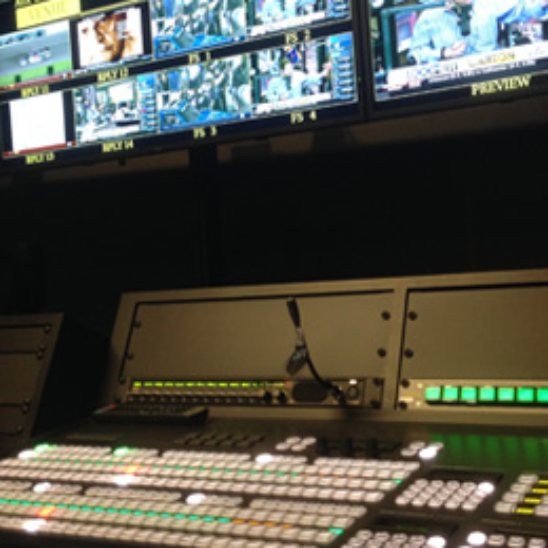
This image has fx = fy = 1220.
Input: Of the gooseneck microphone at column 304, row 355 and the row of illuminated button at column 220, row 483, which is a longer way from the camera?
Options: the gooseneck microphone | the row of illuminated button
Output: the gooseneck microphone
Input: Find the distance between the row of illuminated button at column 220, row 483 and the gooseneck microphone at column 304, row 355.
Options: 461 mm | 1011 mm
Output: 461 mm
